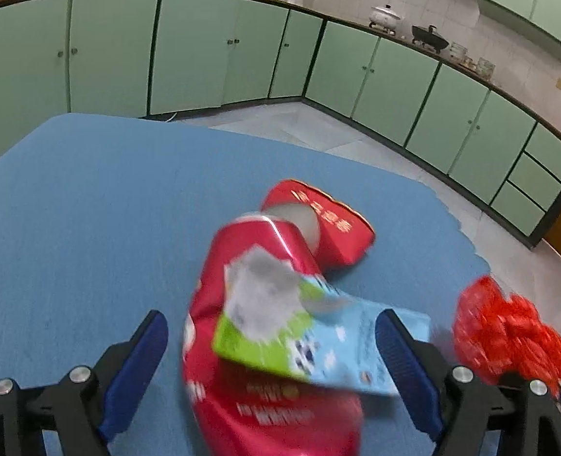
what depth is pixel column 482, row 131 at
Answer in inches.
58.6
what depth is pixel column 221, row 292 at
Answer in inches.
5.5
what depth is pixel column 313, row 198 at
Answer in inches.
9.5
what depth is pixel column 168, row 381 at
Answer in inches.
5.1
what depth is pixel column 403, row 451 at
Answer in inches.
4.8
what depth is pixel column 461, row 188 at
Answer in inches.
67.9
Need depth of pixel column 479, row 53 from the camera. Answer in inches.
63.7
